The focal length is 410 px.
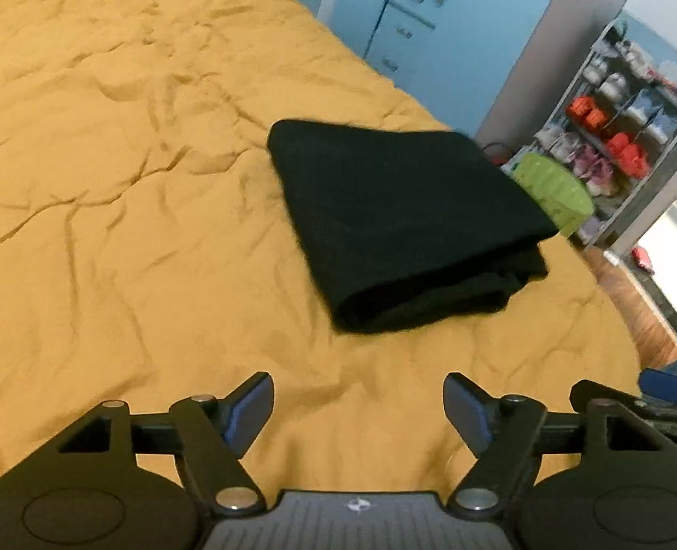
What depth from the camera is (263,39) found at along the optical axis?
65.1 centimetres

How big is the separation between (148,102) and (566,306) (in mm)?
504

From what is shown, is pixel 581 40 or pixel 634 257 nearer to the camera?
pixel 581 40

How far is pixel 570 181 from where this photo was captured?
4.425 ft

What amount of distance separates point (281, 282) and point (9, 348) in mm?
206

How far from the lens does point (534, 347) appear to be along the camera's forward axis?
0.949 ft

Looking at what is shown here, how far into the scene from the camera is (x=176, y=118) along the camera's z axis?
16.37 inches

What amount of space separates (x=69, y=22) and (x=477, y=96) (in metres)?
1.442

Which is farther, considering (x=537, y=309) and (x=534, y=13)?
(x=534, y=13)

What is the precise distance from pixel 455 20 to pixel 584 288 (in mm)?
1489

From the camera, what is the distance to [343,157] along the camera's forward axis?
1.181ft

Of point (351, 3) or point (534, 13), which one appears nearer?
point (534, 13)

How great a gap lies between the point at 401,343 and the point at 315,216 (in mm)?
112

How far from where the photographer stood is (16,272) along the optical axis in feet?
0.805

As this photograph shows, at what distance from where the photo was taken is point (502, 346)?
28.5 cm

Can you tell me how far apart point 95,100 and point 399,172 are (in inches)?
14.78

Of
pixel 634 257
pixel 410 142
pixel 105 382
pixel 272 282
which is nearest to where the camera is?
pixel 105 382

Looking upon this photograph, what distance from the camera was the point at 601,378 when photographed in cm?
29.4

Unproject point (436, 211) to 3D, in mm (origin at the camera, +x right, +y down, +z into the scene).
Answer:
(81, -53, 329)

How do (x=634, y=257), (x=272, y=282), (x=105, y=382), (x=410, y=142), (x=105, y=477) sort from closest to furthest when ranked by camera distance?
(x=105, y=477), (x=105, y=382), (x=272, y=282), (x=410, y=142), (x=634, y=257)

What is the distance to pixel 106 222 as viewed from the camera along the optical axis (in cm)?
30.0

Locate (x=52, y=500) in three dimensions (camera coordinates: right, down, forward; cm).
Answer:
(-5.1, 3.9, 5.1)

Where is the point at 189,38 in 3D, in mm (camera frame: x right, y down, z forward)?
(-260, -405, 587)
